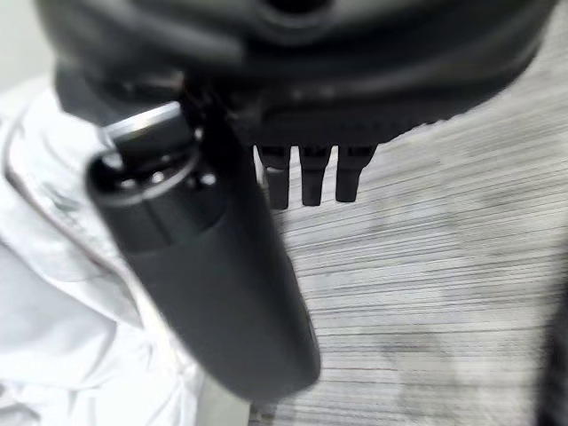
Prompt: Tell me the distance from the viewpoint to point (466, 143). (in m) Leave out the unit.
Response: 0.571

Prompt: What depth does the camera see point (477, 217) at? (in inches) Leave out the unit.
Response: 20.5

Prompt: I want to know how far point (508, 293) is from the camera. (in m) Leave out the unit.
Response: 0.462

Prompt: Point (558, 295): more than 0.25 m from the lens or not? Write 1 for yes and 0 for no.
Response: 1

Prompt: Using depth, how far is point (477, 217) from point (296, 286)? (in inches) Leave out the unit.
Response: 22.8

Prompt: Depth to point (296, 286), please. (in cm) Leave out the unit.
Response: 7.8

